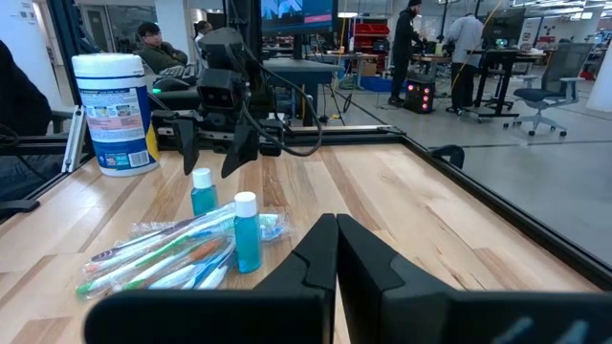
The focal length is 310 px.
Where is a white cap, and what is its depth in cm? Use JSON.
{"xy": [245, 199], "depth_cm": 32.6}
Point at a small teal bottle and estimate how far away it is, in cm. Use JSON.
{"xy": [247, 229], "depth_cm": 33.5}
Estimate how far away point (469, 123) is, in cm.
475.6
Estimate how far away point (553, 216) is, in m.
2.33
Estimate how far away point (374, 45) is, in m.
5.20
